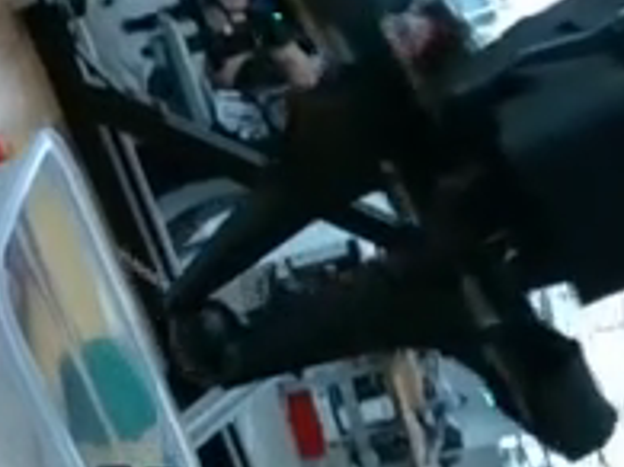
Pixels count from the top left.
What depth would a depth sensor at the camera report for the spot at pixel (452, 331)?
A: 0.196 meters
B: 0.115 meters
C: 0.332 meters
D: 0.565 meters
C
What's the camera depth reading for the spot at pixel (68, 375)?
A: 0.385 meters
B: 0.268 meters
A
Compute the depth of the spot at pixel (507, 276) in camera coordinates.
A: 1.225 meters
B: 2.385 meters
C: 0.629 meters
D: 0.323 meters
D
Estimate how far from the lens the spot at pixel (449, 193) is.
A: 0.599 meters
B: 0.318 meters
B
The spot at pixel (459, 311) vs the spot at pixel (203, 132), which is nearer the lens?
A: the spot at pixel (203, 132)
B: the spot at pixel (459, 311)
B
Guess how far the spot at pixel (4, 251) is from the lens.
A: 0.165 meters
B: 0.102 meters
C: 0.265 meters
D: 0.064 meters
C
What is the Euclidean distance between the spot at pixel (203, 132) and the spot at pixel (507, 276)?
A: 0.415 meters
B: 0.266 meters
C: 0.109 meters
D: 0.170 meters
A
